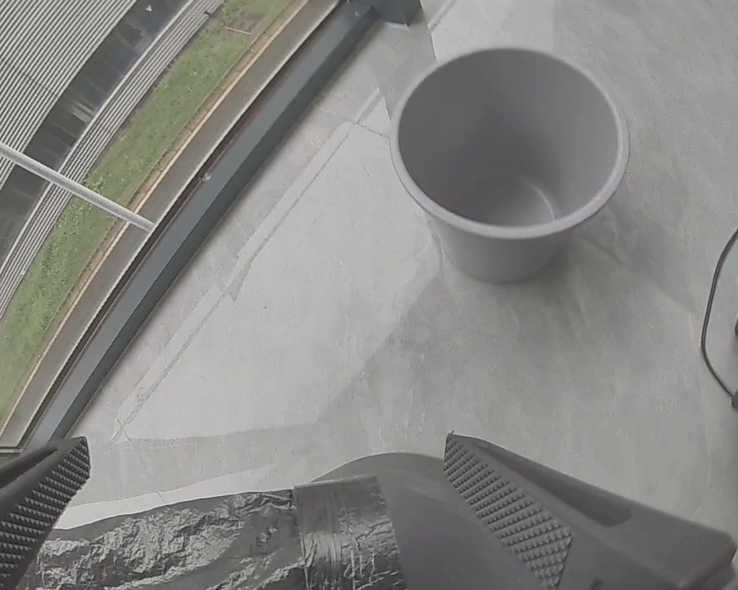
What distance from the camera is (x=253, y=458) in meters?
0.558

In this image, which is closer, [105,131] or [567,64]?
[567,64]

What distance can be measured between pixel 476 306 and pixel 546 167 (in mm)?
211

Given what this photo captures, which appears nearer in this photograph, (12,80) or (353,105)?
(12,80)

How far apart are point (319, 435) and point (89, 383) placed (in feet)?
1.600

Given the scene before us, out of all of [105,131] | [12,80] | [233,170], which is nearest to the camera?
[12,80]

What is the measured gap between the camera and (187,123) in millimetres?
586

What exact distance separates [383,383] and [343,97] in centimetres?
53.9

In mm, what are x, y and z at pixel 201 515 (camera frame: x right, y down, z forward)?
(-52, 77, 109)

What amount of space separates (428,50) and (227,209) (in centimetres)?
52.3

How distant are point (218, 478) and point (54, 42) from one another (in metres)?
0.732

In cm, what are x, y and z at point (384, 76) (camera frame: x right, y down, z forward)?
(4.8, -42.6, 67.3)

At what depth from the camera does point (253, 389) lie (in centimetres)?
58.8

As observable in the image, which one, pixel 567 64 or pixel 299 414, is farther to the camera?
pixel 299 414

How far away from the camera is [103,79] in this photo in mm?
413

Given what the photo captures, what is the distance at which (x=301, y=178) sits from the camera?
0.663 m

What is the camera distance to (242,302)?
0.632 m

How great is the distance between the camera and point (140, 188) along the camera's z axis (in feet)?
1.886

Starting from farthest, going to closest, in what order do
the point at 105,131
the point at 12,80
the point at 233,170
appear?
1. the point at 233,170
2. the point at 105,131
3. the point at 12,80

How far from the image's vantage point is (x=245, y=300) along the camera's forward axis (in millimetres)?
634

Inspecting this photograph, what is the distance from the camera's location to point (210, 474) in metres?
0.563

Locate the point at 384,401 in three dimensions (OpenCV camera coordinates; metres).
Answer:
(0.025, 0.154, 0.545)

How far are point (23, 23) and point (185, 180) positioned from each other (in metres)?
0.412
